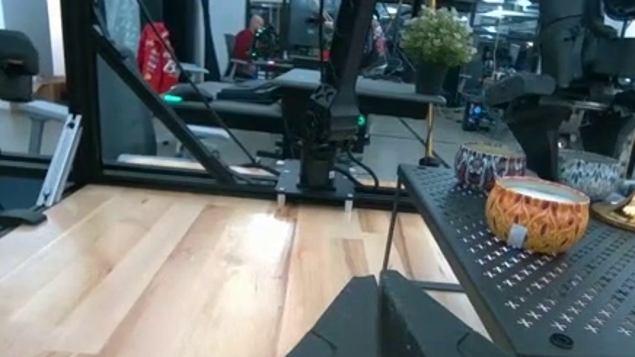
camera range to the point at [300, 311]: 45.1 cm
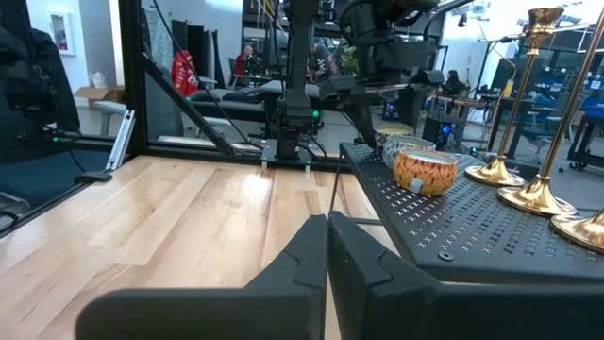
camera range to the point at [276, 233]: 46.9 cm
